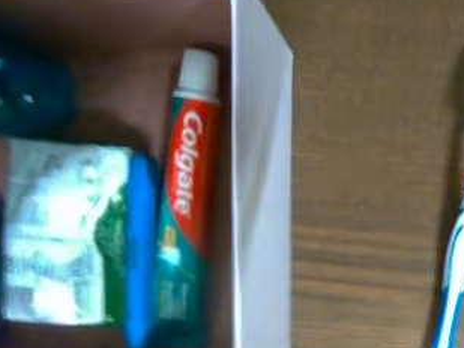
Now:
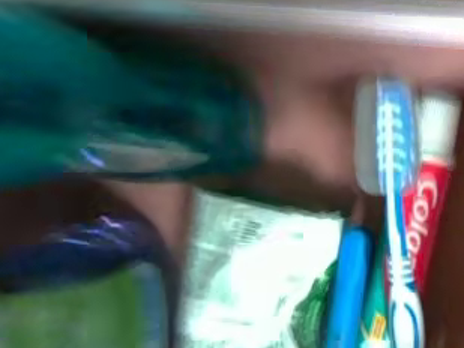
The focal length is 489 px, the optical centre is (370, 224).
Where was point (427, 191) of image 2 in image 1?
[191, 121]
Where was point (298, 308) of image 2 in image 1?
[98, 223]
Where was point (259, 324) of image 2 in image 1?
[67, 240]
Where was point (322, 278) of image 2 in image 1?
[115, 197]
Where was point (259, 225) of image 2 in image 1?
[56, 157]
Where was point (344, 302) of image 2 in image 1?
[137, 215]
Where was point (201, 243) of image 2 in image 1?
[14, 179]
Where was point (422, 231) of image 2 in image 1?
[193, 154]
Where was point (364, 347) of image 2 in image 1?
[161, 255]
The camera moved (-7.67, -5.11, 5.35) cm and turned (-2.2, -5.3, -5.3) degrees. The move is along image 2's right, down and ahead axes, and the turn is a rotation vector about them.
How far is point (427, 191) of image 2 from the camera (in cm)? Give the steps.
Same point in image 1: (191, 121)
Lens distortion: small
With the camera's turn undone = (191, 121) rotated by (2.2, 5.3, 5.3) degrees = (250, 91)
Parallax in x = 250 − 427 = -177 px
Pixels from centre = 250 − 370 = -120 px
Depth = (focal length × move right − pixels from centre × move ahead) / parallax = (489 × (-7.67) − (-120) × 5.35) / (-177) = (-3750.63 − (-642)) / (-177) = -3108.63 / (-177) = 17.6 cm
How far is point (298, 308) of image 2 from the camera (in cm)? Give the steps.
Same point in image 1: (98, 223)
Lens distortion: small
With the camera's turn undone = (98, 223) rotated by (2.2, 5.3, 5.3) degrees = (156, 183)
Parallax in x = 156 − 298 = -142 px
Pixels from centre = 156 − 370 = -214 px
Depth = (focal length × move right − pixels from centre × move ahead) / parallax = (489 × (-7.67) − (-214) × 5.35) / (-142) = (-3750.63 − (-1144.9)) / (-142) = -2605.73 / (-142) = 18.4 cm
